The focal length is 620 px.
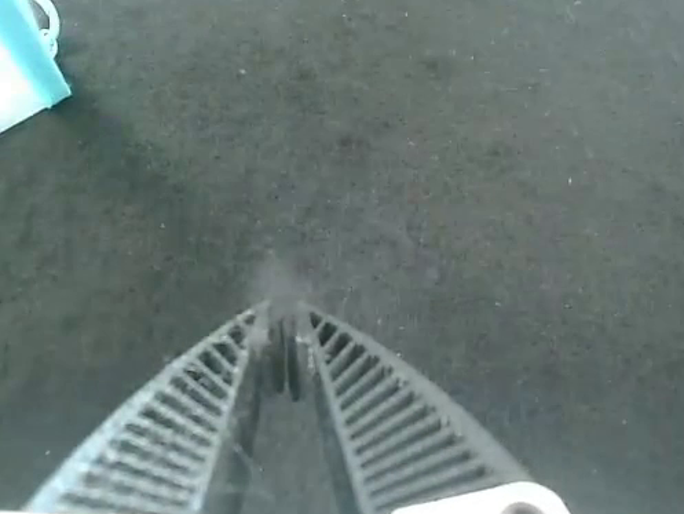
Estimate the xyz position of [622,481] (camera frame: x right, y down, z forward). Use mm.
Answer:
(84, 67, 185)

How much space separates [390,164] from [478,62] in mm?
61

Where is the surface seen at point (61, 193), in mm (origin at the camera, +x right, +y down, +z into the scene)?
(-104, -24, 233)

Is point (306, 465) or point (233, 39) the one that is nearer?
point (306, 465)

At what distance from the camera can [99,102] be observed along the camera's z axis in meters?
0.250

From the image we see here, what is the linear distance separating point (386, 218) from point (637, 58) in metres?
0.125

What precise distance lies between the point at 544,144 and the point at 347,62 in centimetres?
8.6

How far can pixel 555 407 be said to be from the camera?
19.5cm

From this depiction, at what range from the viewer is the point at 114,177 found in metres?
0.235

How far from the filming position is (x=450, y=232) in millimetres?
221

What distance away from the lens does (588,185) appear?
0.226 meters

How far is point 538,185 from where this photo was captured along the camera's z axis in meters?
0.226

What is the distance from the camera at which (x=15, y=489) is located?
19.0 cm

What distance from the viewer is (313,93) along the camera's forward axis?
9.76 inches

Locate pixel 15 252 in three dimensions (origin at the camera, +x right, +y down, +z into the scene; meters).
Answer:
(-0.116, -0.002, 0.223)

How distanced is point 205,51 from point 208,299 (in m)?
0.110

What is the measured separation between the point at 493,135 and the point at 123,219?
14.2 centimetres

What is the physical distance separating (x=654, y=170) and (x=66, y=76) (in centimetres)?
23.3

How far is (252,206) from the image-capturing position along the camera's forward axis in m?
0.228
